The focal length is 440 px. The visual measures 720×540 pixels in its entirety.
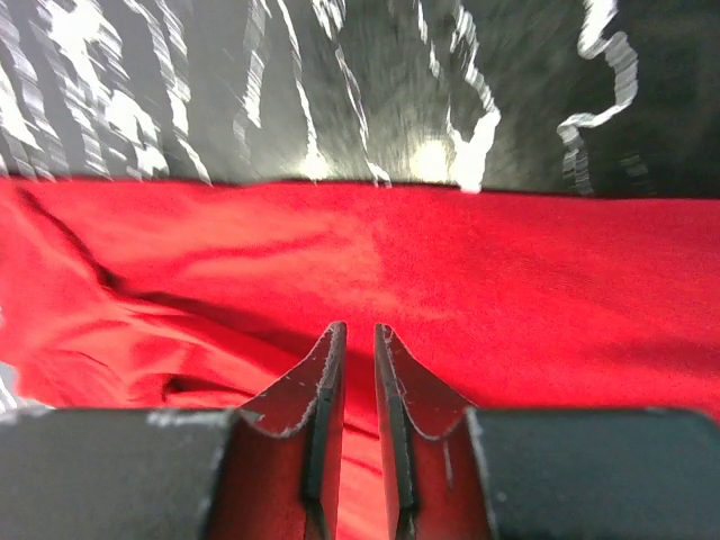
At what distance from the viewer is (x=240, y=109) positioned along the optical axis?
19.4 cm

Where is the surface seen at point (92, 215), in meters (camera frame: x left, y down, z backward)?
(0.166, -0.036, -0.266)

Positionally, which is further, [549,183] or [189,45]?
[189,45]

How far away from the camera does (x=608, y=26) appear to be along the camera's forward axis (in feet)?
0.39

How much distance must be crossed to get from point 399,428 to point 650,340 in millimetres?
114

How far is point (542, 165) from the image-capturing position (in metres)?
0.14

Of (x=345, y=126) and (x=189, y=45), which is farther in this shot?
(x=189, y=45)

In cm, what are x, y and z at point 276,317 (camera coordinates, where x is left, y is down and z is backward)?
(4.5, 2.2, -22.7)

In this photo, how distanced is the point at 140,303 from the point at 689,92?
0.885ft

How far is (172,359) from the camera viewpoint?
0.899ft

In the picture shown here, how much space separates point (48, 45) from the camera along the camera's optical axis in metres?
0.25

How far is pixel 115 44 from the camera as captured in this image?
0.22 m

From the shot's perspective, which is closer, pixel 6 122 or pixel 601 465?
pixel 601 465

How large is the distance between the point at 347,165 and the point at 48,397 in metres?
0.44

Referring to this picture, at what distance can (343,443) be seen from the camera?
0.23 meters

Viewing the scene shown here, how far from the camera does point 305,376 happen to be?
3.81 inches

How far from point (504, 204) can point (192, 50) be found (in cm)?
15.3

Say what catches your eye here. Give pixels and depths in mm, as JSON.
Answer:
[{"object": "red cloth", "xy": [507, 291], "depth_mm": 160}]
